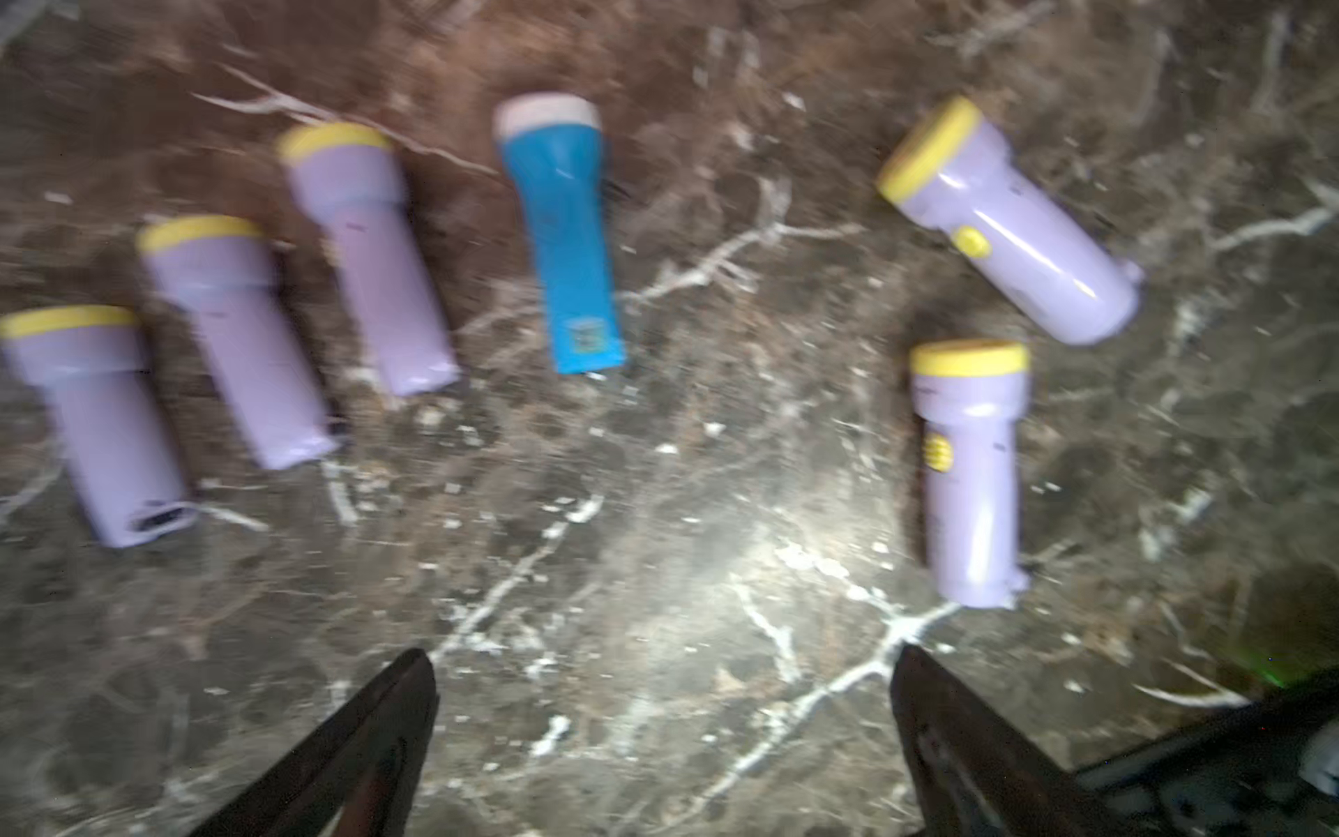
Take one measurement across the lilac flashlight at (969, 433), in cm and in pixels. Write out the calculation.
Actual size ≈ 12.4 cm
Edge pixels: (969, 340), (969, 606)
Size in the image = 606 − 340 = 266 px
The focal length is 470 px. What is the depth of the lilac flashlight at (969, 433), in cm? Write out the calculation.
Distance from the camera = focal length × actual size / size in the image = 470 × 12.4 / 266 = 21.9 cm
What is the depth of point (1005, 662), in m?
0.264
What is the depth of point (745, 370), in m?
0.256
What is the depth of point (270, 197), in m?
0.262
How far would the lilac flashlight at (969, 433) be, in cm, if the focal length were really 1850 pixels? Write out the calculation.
Distance from the camera = focal length × actual size / size in the image = 1850 × 12.4 / 266 = 86.2 cm
